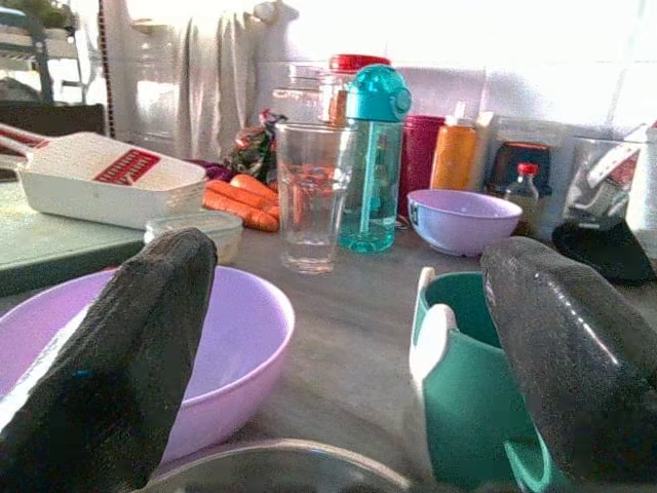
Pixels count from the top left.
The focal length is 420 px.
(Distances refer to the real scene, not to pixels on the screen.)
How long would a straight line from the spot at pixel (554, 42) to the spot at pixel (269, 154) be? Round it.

Looks like 0.46 meters.

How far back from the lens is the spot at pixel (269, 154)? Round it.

About 0.73 meters from the camera.

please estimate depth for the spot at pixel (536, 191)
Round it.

It's about 0.55 meters away.

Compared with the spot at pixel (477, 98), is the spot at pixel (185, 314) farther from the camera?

no

